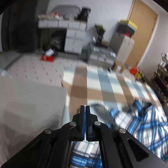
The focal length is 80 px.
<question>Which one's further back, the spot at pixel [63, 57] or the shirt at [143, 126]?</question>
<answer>the spot at pixel [63, 57]</answer>
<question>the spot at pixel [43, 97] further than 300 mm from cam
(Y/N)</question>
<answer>N</answer>
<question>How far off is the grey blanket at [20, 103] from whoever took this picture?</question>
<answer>140 mm</answer>
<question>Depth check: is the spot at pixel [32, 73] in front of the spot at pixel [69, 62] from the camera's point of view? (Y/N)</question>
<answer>Y</answer>
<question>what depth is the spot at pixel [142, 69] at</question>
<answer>1753 mm</answer>
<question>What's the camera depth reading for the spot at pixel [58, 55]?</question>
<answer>1321 mm</answer>
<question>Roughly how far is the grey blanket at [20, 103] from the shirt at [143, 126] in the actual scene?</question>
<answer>349 mm</answer>
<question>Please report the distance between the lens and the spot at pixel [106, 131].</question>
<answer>61 mm</answer>
